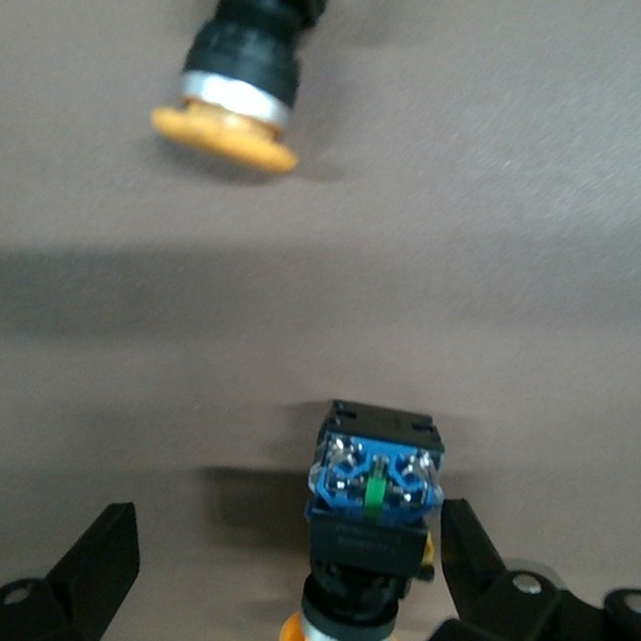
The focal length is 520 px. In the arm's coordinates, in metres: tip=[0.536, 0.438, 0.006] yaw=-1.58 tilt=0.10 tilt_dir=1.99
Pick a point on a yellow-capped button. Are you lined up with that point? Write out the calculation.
Yellow-capped button: at (371, 516)
Where the gripper would land: (293, 498)
Offset right in the image ≈ 0.026 m
Offset up in the image ≈ 0.009 m (as if seen from straight overhead; perspective puts the point's pixel below the landing spot)
Image right, in the arm's axes = (cos(yaw), sin(yaw)) = (cos(-1.58), sin(-1.58)) = (-0.009, -1.000)
Image up, in the arm's axes = (-sin(yaw), cos(yaw)) = (1.000, -0.009)
Move = offset right * image right + offset up * image up = 0.026 * (-0.009, -1.000) + 0.009 * (1.000, -0.009) = (0.009, -0.026) m
Goal = tip + move = (0.536, 0.438) + (0.009, -0.026) = (0.545, 0.412) m
Length of the move = sqrt(0.009^2 + (-0.026)^2) = 0.028 m
Lined up (within 0.02 m)? 0.028 >= 0.02, so no
